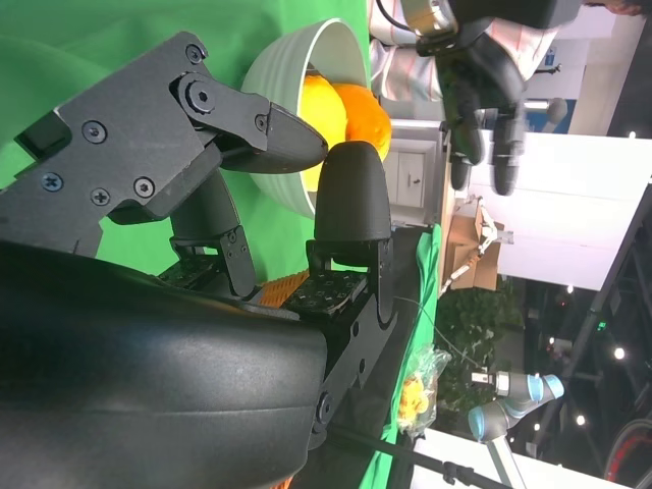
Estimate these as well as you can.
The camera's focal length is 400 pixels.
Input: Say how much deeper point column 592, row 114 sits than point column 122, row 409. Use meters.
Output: Roughly 3.77 m.
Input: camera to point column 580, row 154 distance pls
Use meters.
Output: Roughly 1.96 m.
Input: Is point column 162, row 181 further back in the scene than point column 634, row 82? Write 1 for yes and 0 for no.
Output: 0
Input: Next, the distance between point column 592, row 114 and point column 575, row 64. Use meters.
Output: Roughly 0.52 m.
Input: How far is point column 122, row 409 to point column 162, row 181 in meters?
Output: Roughly 0.05 m.
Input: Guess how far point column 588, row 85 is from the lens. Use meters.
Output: Roughly 3.73 m.
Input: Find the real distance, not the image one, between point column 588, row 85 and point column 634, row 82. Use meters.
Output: Roughly 0.36 m.
